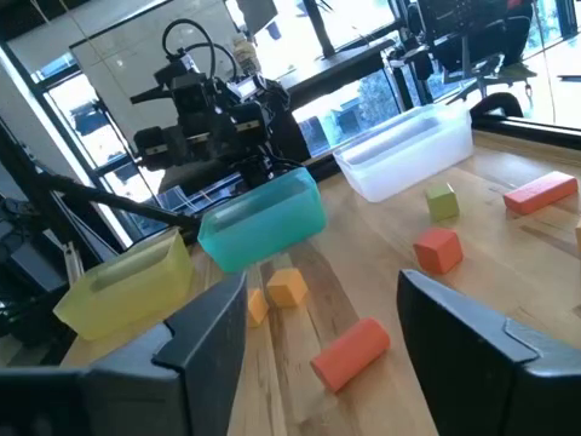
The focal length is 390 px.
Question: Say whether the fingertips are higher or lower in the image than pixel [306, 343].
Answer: Higher

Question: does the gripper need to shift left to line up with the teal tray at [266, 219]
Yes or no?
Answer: Yes

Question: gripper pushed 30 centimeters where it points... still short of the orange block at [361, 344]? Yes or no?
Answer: No

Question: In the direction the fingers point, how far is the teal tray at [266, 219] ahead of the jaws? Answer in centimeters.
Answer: 41.8 centimeters

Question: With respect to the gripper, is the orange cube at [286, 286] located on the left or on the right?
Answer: Left

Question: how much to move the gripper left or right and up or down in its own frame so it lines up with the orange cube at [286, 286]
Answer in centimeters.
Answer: 1.4 centimeters to the left / 16.3 centimeters down

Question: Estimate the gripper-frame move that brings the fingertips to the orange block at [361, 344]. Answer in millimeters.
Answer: 46 millimeters to the right / 145 millimeters down / 158 millimeters forward

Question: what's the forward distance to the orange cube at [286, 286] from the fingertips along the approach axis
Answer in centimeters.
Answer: 27.8 centimeters

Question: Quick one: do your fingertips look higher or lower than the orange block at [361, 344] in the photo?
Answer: Higher

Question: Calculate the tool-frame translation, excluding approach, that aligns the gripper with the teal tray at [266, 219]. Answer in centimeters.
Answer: 4.2 centimeters to the left / 13.9 centimeters down

